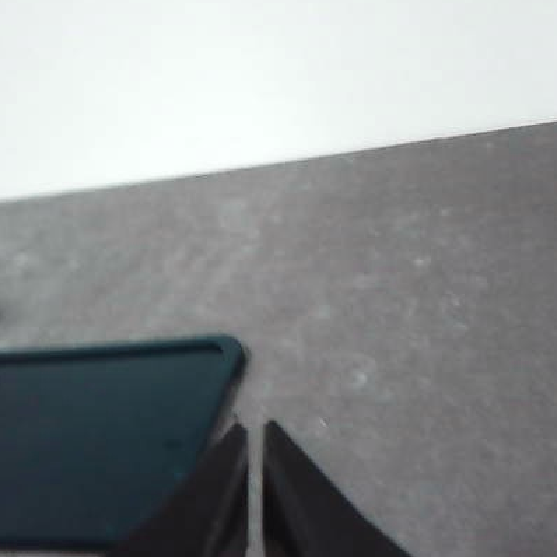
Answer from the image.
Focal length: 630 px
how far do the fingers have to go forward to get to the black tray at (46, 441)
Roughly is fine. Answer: ~21cm.
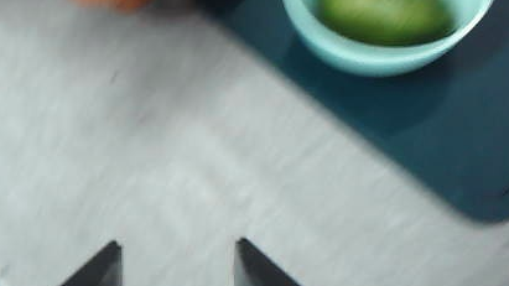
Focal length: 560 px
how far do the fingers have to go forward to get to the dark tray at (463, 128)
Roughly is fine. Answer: ~22cm.
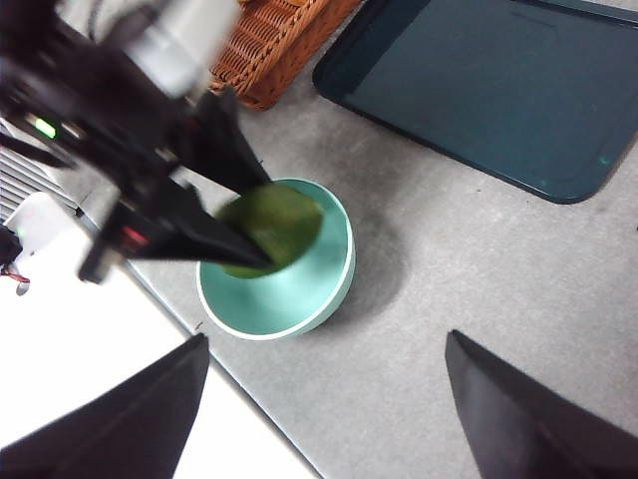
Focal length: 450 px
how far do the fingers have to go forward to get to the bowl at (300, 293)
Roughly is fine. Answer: ~21cm.
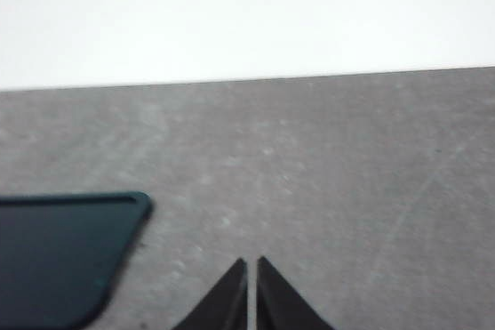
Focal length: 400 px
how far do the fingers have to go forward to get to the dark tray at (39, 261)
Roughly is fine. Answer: ~18cm.
